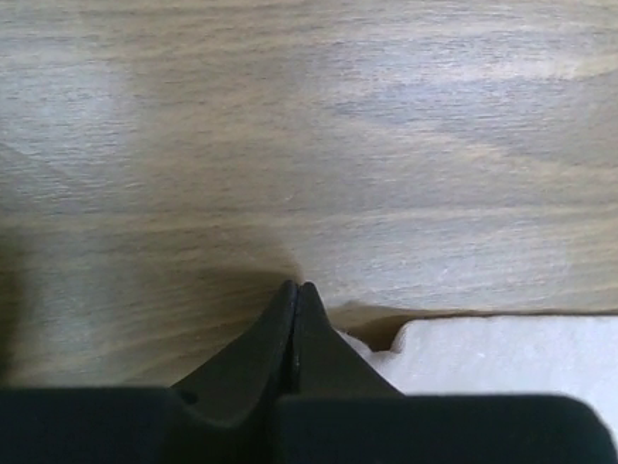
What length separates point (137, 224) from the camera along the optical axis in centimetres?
13.9

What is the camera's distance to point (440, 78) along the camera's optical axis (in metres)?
0.146

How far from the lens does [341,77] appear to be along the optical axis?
14.0 cm

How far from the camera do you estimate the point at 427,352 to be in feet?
0.543

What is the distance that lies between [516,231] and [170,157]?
0.101 m

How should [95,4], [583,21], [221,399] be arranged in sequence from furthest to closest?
[583,21] → [95,4] → [221,399]

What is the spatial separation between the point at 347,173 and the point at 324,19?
0.039 metres

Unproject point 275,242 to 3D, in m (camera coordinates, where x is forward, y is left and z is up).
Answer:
(0.148, 0.009, -0.003)

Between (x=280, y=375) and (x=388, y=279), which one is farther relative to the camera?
(x=388, y=279)

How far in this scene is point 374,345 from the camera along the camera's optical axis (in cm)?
16.3

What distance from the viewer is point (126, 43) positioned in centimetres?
12.8

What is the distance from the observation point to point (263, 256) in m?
0.149

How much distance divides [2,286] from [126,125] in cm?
5.0

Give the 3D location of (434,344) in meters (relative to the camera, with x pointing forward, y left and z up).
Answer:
(0.165, -0.038, -0.034)

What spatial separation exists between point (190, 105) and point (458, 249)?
0.279 ft

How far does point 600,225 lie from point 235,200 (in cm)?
11.2

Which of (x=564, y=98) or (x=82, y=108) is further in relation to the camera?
(x=564, y=98)

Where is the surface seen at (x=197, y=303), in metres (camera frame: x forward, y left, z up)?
(0.148, 0.030, -0.019)

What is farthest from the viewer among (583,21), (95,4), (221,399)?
(583,21)

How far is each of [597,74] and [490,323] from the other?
79 millimetres

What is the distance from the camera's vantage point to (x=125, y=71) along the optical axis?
0.424 feet

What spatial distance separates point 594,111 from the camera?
0.158 metres
